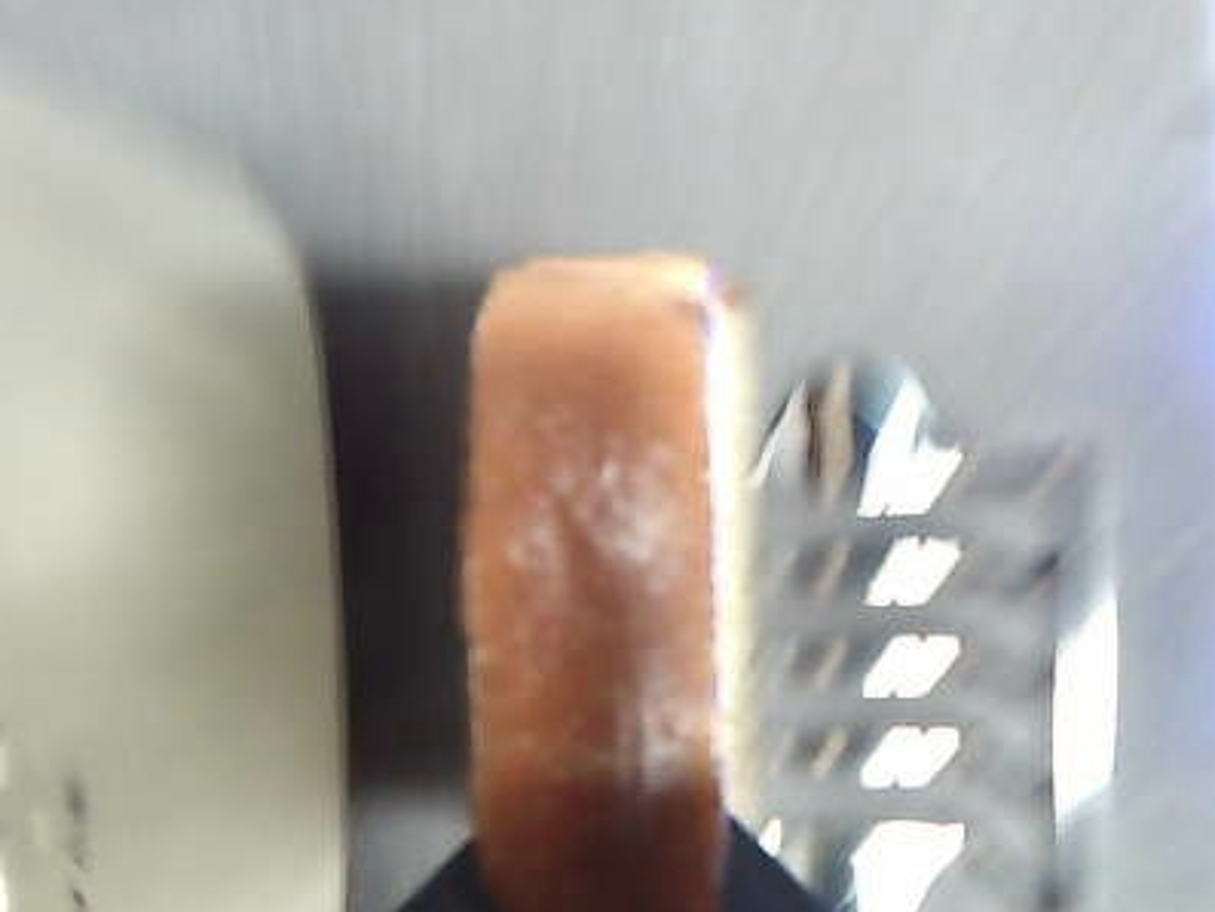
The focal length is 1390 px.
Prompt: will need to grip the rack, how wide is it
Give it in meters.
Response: 0.072m

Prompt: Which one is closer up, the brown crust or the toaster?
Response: the brown crust

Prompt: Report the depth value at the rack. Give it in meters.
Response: 0.286m

